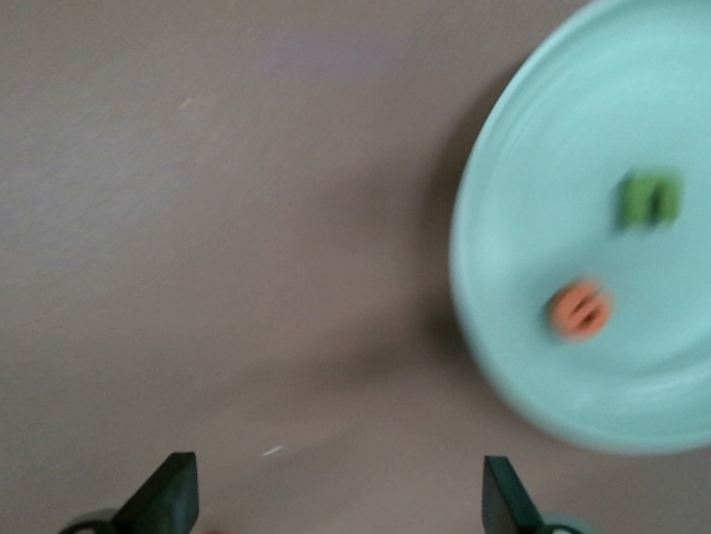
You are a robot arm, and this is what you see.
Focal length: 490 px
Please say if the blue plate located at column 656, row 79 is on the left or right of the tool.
Right.

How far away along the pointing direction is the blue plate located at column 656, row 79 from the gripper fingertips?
0.050 m.

